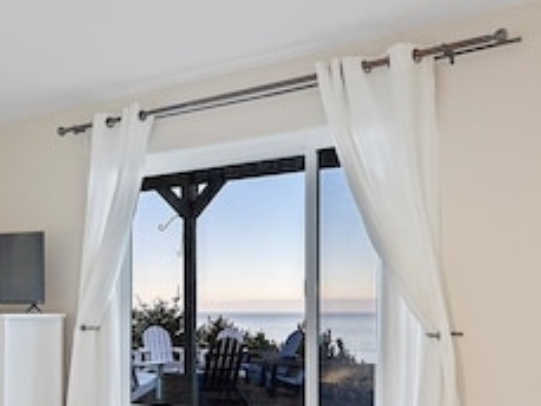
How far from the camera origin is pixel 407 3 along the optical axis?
315 cm

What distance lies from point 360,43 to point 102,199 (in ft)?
5.28

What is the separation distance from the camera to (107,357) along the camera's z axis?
3.87m

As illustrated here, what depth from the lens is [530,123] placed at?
314cm

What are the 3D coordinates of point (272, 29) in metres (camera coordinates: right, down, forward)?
(-0.02, -0.76, 3.32)

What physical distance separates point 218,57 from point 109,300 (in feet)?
4.92

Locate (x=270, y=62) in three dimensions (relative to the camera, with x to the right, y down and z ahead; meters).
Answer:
(-0.04, -0.69, 3.70)

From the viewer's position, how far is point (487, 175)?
3179mm

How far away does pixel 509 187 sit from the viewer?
3.14m

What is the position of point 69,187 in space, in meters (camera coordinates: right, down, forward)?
(-1.28, -0.10, 4.22)

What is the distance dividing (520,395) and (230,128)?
1.91 meters

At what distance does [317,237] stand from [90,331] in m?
1.43

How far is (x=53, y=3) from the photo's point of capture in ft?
9.50

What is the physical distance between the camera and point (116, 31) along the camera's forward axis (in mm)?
3222

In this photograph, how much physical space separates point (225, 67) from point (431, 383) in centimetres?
190

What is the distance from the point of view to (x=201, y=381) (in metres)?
3.88

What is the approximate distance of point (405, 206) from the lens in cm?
322

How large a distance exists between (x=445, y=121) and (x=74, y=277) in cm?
228
